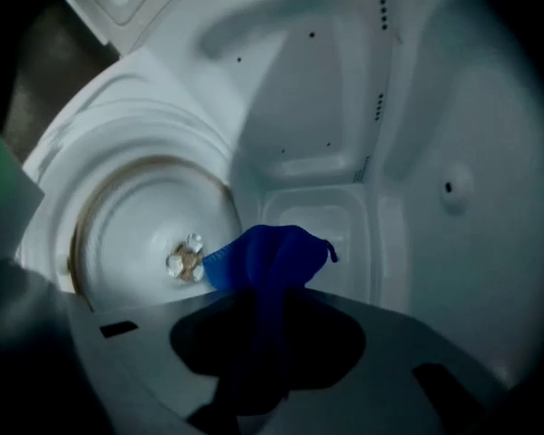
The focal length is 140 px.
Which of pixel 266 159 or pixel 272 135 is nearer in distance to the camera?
pixel 272 135

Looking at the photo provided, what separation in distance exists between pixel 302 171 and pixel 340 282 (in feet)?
0.579

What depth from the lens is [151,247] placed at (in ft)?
0.259

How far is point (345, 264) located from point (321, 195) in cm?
11.5

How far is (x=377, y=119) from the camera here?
0.318 feet

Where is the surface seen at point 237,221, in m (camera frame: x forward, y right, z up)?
(0.173, -0.045, -0.005)

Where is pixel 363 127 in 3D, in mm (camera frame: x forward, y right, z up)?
(117, 98, 96)

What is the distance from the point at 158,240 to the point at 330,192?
0.229m

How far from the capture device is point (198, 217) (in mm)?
120

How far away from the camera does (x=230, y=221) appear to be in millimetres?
161

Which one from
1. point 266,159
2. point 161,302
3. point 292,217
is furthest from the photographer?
point 292,217

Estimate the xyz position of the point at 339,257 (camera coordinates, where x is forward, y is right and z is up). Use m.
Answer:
(0.189, 0.101, -0.059)

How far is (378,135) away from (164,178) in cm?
20.4

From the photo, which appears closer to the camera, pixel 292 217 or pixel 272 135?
pixel 272 135

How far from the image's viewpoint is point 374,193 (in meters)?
0.157

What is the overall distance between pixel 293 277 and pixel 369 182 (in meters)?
0.163

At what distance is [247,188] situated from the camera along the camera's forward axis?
7.57 inches

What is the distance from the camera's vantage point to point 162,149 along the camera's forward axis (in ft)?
0.275

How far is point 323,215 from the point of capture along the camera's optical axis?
0.707 feet

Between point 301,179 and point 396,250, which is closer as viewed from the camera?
point 396,250

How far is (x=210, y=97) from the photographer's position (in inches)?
4.04

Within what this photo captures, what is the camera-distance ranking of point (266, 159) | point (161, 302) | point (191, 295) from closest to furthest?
point (161, 302) < point (191, 295) < point (266, 159)

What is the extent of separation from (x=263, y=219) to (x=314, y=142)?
0.469ft
